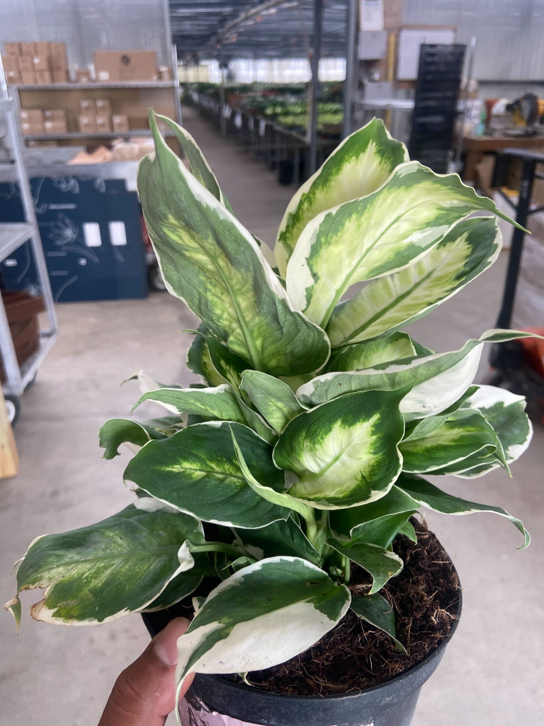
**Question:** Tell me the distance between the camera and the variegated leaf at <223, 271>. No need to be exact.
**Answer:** 334 millimeters.

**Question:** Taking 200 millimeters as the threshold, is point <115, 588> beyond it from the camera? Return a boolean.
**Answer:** True

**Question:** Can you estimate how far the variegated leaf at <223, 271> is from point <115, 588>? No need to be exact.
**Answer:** 173 millimeters.

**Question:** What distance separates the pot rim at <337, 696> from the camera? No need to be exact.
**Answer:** 375 millimeters.

